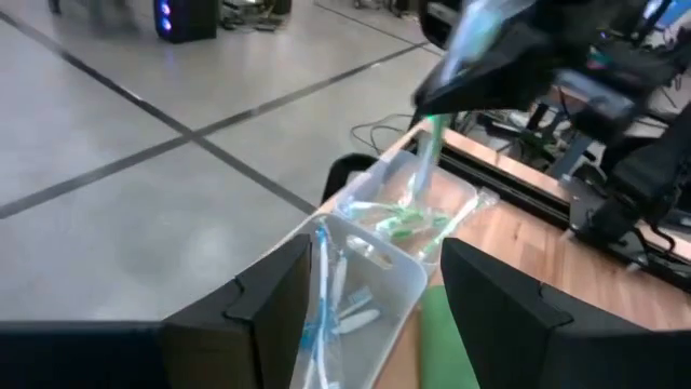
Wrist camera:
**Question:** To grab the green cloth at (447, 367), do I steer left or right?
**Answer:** Right.

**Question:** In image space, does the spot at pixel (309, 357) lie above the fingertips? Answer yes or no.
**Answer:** No.

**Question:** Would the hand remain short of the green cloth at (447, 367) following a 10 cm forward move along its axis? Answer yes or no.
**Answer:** Yes.

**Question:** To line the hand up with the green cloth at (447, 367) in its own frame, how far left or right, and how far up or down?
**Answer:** Right 9.0 cm / down 22.6 cm.

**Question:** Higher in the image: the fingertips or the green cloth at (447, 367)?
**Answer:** The fingertips.

